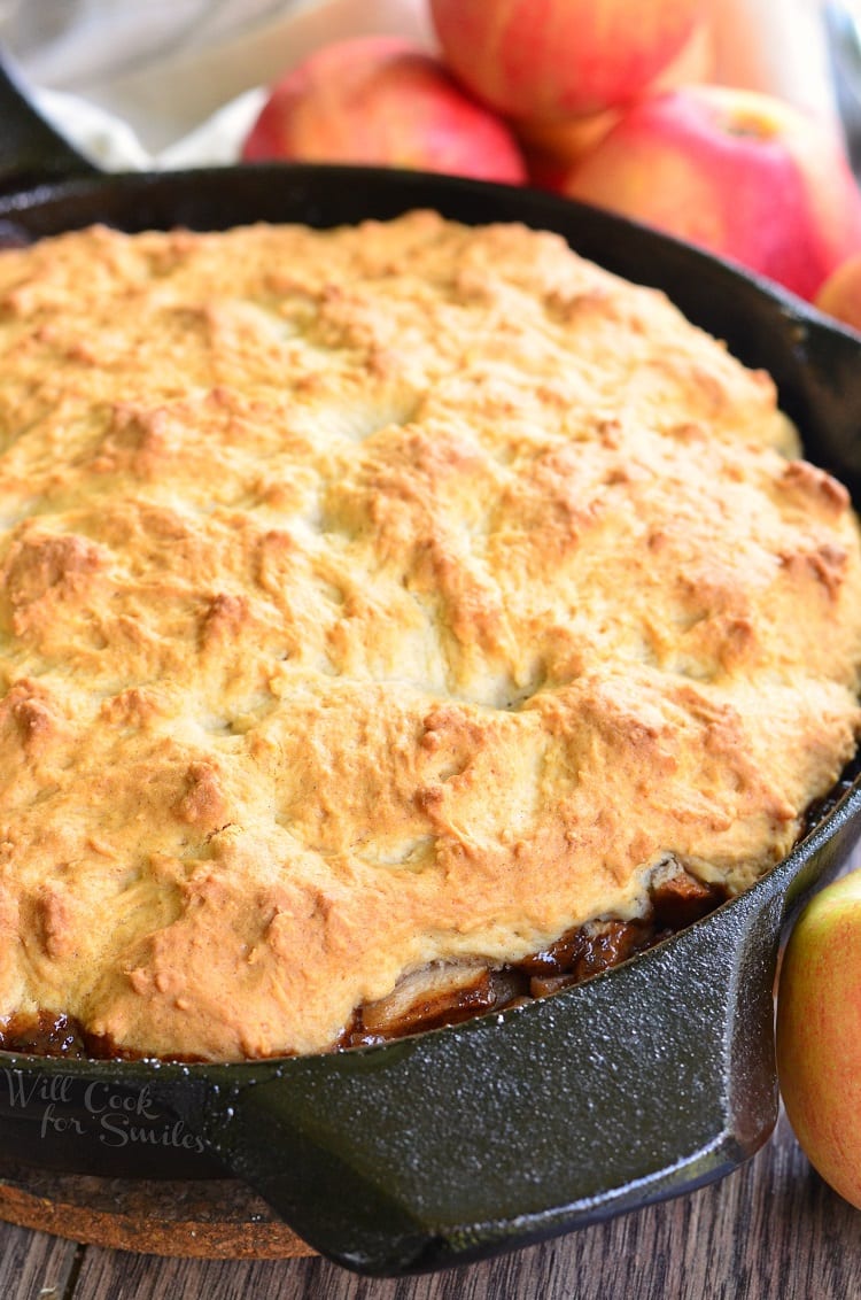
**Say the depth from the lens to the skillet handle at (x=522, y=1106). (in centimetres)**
40.0

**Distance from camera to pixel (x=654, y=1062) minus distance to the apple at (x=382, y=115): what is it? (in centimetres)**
-26.2

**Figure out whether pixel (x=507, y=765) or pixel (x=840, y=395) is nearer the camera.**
pixel (x=507, y=765)

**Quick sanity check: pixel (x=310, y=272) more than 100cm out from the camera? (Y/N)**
N

